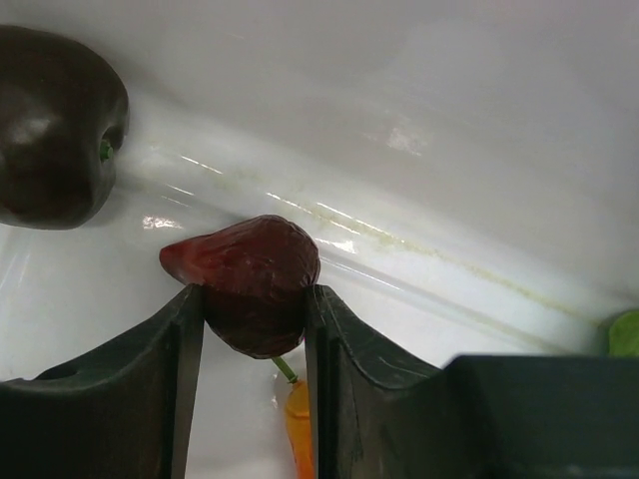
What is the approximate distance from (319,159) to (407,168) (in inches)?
1.53

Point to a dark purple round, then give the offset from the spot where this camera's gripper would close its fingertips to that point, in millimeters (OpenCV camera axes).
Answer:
(11, 124), offset (-60, -50, -40)

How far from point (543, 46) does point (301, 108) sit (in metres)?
0.115

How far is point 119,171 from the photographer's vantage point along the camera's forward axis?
0.163 meters

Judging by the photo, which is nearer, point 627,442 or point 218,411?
point 627,442

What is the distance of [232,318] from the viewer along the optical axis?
13.5 centimetres

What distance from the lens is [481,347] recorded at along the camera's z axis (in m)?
0.204

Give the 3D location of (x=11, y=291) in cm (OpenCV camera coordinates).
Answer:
(-11.9, 2.0, 15.6)

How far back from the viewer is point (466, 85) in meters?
0.194

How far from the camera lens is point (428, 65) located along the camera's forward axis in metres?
0.189

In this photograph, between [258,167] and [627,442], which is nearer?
[627,442]

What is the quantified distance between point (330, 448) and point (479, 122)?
0.157m

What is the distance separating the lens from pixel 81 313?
162 mm

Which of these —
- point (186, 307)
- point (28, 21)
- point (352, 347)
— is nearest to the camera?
point (352, 347)

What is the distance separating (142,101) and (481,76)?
0.143m

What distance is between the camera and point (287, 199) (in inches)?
7.02

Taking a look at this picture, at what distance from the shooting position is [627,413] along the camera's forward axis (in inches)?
1.33

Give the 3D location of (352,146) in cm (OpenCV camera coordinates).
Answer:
(1.3, -3.9, 18.1)
